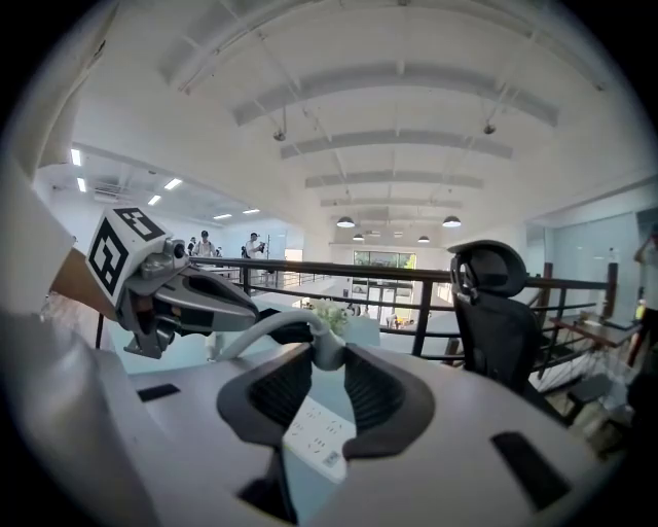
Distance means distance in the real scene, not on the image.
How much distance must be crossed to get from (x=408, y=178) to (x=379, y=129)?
1881 mm

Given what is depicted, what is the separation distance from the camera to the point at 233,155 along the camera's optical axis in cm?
240.6

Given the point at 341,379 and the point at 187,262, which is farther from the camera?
the point at 341,379

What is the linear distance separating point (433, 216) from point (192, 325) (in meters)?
6.882

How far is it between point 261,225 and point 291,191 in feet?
6.722

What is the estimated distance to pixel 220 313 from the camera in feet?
0.389

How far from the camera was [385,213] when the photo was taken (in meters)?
5.688

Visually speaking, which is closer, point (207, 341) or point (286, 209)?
point (207, 341)

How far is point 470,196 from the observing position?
387.3 centimetres

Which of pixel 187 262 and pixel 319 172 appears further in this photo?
pixel 319 172

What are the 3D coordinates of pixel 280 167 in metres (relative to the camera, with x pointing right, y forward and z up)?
(-1.382, 3.700, 2.660)

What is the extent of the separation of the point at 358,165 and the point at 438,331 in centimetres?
443.8

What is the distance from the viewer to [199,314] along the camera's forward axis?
0.108 metres

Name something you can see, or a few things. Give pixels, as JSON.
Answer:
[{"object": "power strip", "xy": [316, 440]}, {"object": "cord", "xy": [257, 330]}]

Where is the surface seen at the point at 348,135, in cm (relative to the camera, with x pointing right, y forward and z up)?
(37.6, 287.9, 291.1)

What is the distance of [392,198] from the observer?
511.2 centimetres

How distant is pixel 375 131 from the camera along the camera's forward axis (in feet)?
8.709

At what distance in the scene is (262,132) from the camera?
8.360ft
